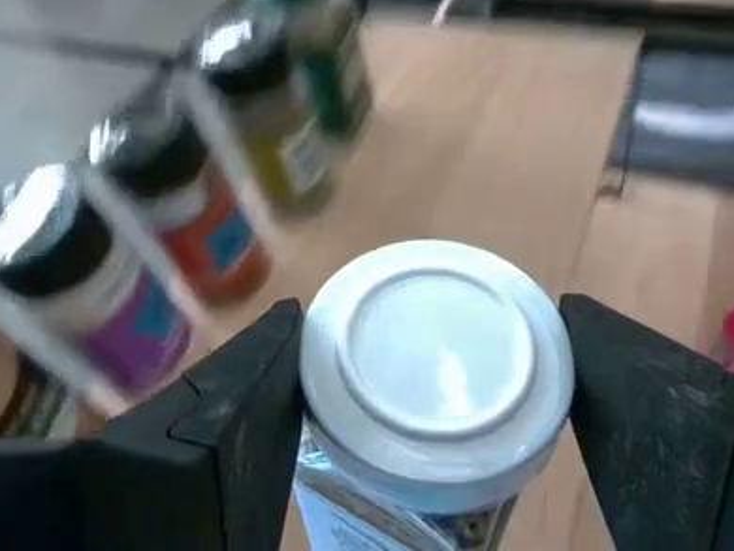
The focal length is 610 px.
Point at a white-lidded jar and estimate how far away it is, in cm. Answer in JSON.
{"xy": [437, 356], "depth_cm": 9.4}
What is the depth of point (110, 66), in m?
2.472
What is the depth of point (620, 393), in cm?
8.0
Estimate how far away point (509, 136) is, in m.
0.357
